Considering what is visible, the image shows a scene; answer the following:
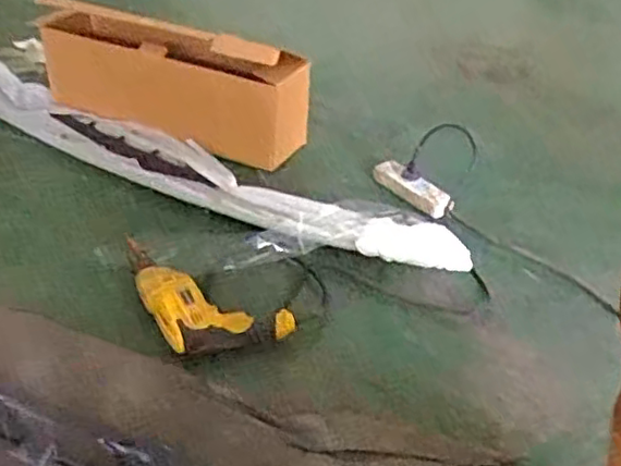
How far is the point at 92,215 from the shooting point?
119.8 cm

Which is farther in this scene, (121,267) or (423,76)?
(423,76)

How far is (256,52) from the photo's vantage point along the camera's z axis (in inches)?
49.05

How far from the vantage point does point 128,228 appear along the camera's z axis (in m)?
1.168

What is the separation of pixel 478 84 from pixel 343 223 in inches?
30.39

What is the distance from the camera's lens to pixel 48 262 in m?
1.117

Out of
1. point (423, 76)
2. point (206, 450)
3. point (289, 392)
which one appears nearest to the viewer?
point (206, 450)

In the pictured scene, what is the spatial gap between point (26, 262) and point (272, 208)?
0.409 metres

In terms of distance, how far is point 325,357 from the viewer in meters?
0.975

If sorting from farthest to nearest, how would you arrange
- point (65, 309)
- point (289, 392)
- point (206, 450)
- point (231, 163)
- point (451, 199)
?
1. point (231, 163)
2. point (451, 199)
3. point (65, 309)
4. point (289, 392)
5. point (206, 450)

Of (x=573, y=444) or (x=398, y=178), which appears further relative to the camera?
(x=398, y=178)

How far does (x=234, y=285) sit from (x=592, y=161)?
111.8 cm

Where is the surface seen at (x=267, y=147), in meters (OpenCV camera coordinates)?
(-0.087, -0.172, 1.404)

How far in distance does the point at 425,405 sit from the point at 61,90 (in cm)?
104.5

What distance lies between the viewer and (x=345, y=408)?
0.909 meters

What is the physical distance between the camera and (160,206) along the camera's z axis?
1.236 meters

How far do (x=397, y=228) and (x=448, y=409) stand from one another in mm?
363

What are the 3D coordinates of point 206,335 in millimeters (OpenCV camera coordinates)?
(-143, 142, 962)

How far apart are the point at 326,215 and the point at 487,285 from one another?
290 millimetres

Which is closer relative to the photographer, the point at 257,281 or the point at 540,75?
the point at 257,281

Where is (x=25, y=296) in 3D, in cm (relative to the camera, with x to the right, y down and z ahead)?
(-43.7, 9.8, 107.4)

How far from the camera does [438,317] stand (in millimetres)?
1063

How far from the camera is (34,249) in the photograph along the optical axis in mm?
1134
